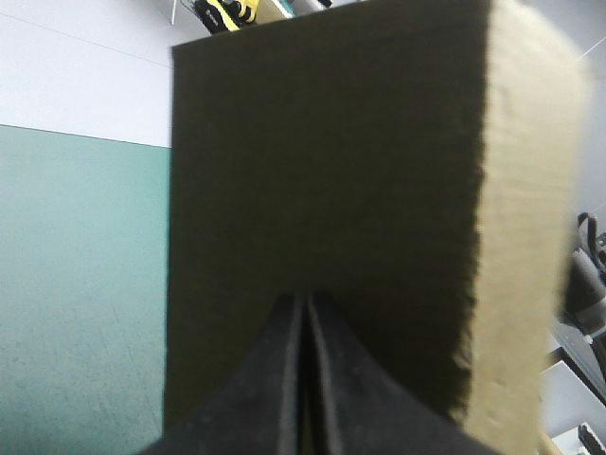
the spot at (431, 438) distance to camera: 0.060 meters
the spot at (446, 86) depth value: 0.101 meters
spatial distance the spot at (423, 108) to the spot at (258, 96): 0.045 meters
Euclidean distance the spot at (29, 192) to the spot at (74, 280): 0.122 meters
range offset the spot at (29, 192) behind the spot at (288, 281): 0.412 meters
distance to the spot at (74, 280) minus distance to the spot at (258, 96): 0.373 meters
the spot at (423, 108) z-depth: 0.103 meters
